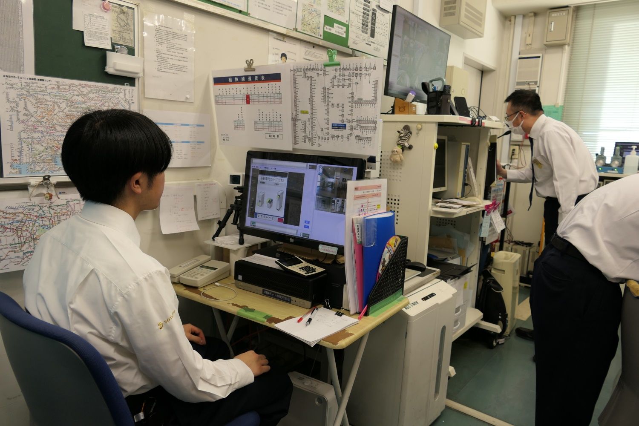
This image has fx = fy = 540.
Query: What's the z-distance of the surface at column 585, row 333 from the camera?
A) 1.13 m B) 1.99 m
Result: B
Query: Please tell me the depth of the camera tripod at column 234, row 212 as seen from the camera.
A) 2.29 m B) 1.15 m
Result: A
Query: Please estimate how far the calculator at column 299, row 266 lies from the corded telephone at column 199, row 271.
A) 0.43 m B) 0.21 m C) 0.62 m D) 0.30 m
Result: A
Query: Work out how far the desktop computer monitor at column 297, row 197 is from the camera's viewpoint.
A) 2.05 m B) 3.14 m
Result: A
